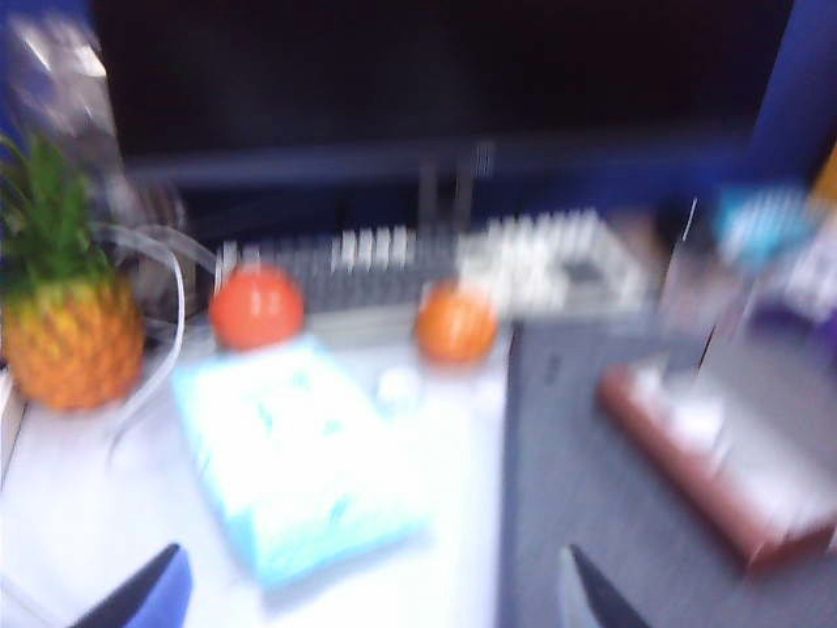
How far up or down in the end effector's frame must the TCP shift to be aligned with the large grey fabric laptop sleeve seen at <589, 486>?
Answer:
down: 216 millimetres
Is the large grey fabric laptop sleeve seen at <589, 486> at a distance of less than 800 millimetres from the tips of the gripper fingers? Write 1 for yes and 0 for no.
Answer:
1
